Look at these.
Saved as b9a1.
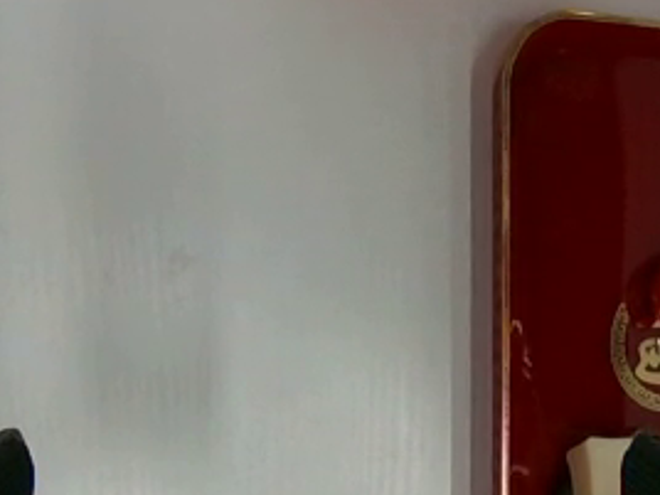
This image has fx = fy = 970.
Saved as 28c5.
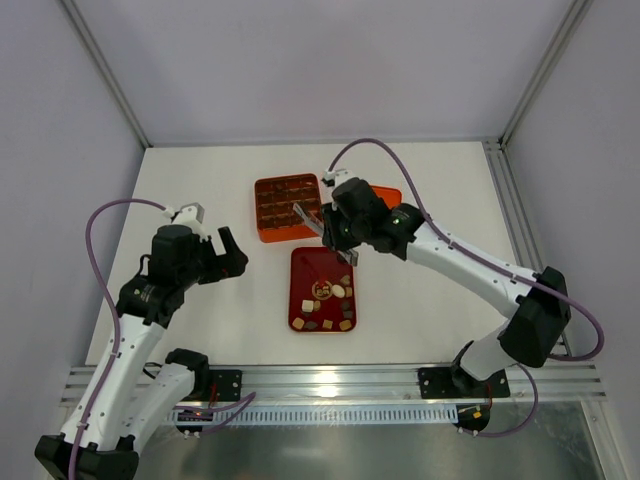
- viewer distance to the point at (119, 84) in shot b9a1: 31.8 centimeters
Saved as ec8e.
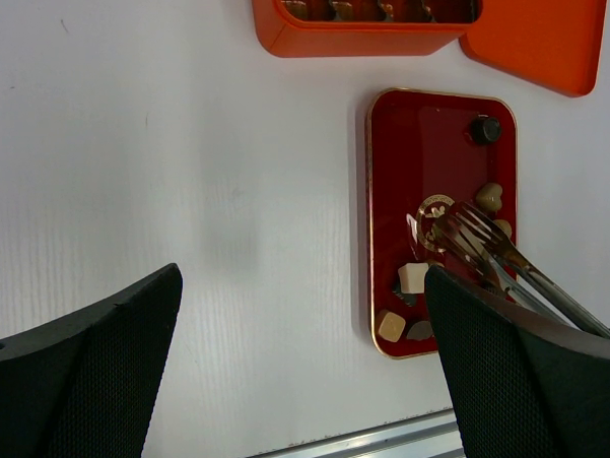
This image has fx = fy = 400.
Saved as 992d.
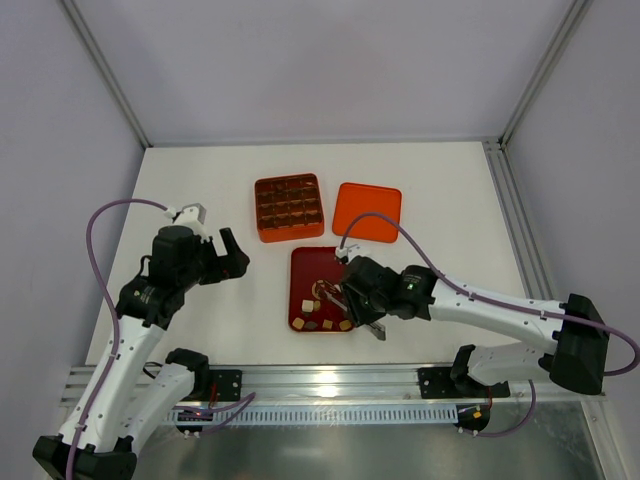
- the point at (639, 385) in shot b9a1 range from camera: 37.3 centimeters
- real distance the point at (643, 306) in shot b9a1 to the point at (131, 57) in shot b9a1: 21.3 centimeters
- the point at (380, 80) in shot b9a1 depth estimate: 34.8 centimeters
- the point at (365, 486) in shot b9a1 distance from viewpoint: 33.6 centimeters
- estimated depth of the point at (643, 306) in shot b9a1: 37.6 centimeters
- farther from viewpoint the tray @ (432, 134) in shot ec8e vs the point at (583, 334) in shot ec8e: The tray @ (432, 134) in shot ec8e
